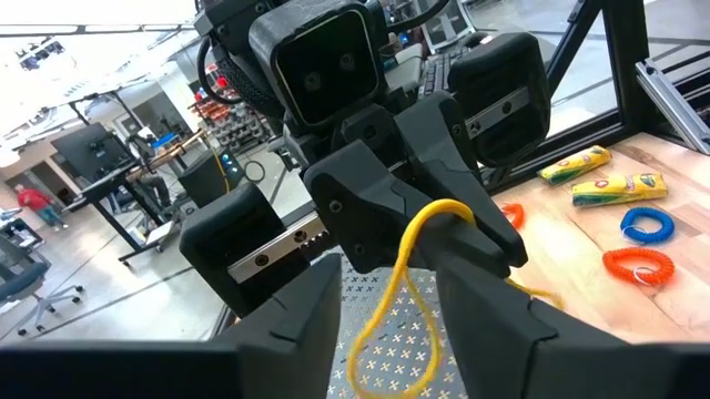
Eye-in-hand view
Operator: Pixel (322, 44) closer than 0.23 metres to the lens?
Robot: Yes
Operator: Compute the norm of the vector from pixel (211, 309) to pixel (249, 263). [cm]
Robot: 274.8 centimetres
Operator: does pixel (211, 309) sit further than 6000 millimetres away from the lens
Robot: No
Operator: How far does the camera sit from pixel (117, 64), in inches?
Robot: 199.2 inches
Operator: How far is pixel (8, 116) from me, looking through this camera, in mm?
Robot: 4736 millimetres
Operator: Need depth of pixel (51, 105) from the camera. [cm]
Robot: 487.9 centimetres
